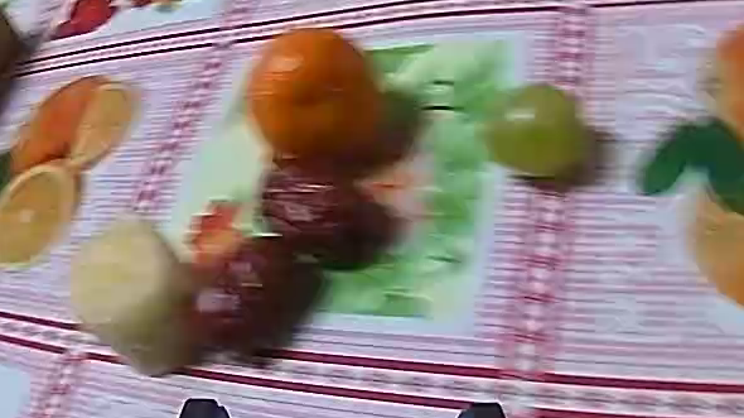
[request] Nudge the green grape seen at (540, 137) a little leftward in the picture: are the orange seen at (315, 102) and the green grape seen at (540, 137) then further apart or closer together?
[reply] closer together
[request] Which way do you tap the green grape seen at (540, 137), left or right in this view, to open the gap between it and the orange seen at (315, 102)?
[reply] right
